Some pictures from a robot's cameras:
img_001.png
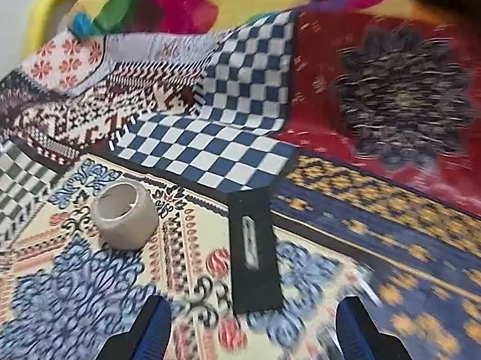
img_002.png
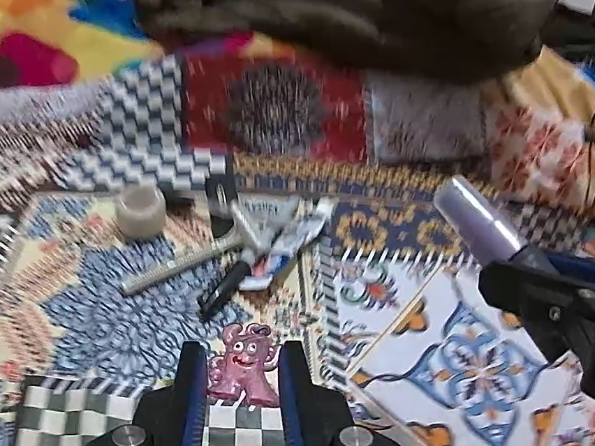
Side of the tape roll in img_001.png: left.
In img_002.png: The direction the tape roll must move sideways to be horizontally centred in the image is right.
